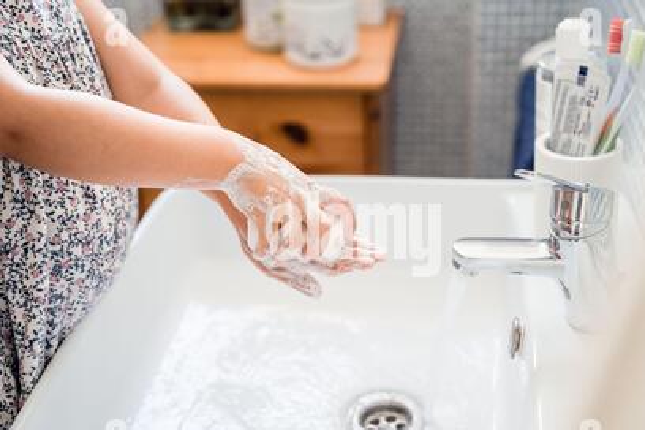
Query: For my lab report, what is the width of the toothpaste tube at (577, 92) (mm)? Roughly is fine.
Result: I'd say 49 mm.
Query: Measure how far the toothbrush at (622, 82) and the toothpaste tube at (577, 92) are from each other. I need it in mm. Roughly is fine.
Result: Estimated: 39 mm.
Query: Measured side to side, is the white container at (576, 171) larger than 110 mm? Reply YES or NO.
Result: NO
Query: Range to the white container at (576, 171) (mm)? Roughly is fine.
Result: I'd say 1134 mm.
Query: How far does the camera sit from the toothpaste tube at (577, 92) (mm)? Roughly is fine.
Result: Roughly 1133 mm from the viewpoint.
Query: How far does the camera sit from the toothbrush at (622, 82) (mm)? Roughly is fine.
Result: The camera is 1122 mm from the toothbrush at (622, 82).
